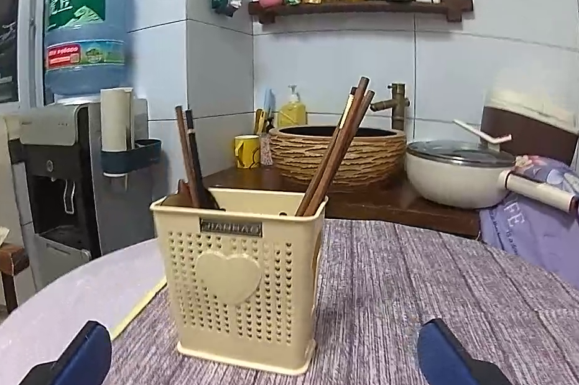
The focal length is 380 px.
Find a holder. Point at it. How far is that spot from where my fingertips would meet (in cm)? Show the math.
Where the fingertips would meet: pixel (265, 317), depth ≈ 12.9 cm
Holder: pixel (242, 280), depth ≈ 31.3 cm
Ahead = object depth - fingertip depth = 31.3 - 12.9 = 18.4 cm
Right of the fingertips ≈ -1.8 cm
Down from the fingertips ≈ 2.1 cm
Straight-line distance = √(ahead² + right² + down²) = √(18.4² + (-1.8)² + 2.1²) = 18.6 cm
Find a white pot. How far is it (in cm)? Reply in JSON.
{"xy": [456, 175], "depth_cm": 75.3}
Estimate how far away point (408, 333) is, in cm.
38.1
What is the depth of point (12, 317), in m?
0.404
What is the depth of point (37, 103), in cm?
112.3
